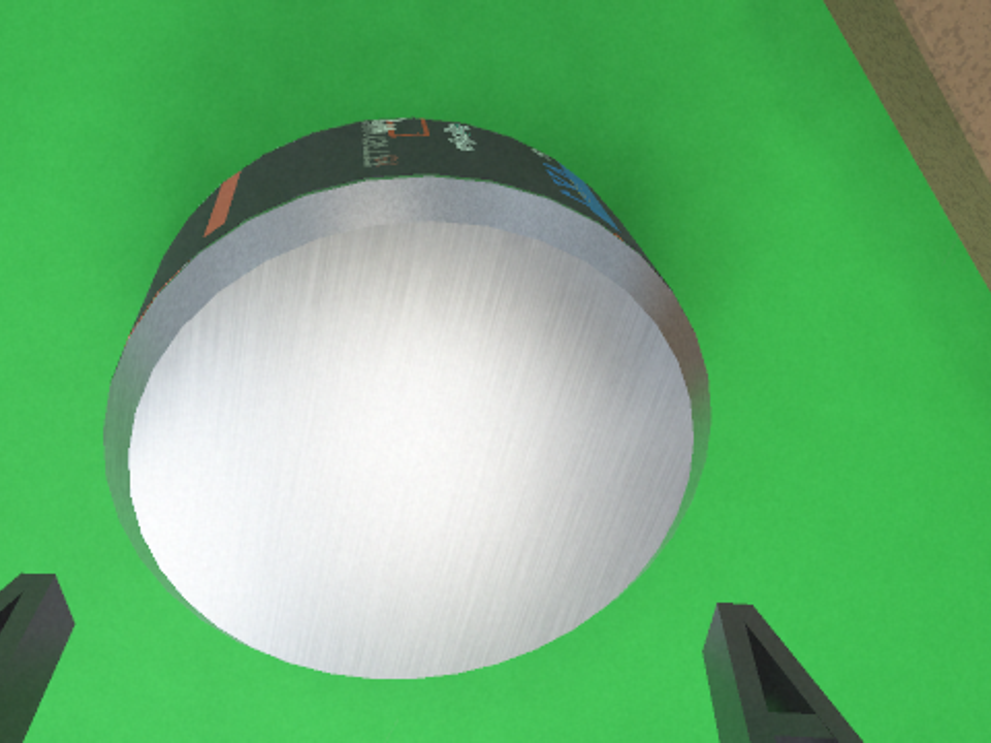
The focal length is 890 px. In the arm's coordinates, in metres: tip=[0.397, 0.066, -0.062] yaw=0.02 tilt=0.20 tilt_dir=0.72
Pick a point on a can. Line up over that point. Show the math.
Can: at (403, 403)
Going straight down, the gripper lands at: (378, 493)
Gap right in the picture ≈ 0.004 m
Gap up in the picture ≈ 0.015 m
Picture right, in the arm's axes = (cos(yaw), sin(yaw)) = (cos(0.02), sin(0.02)) = (1.000, 0.020)
Picture up, in the arm's axes = (-sin(yaw), cos(yaw)) = (-0.020, 1.000)
Move = gap right * picture right + gap up * picture up = 0.004 * (1.000, 0.020) + 0.015 * (-0.020, 1.000) = (0.004, 0.015) m
New position = tip + move = (0.397, 0.066) + (0.004, 0.015) = (0.401, 0.081) m
Length of the move = sqrt(0.004^2 + 0.015^2) = 0.016 m
Lined up to begin with (within 0.02 m)? 0.016 < 0.02, so yes
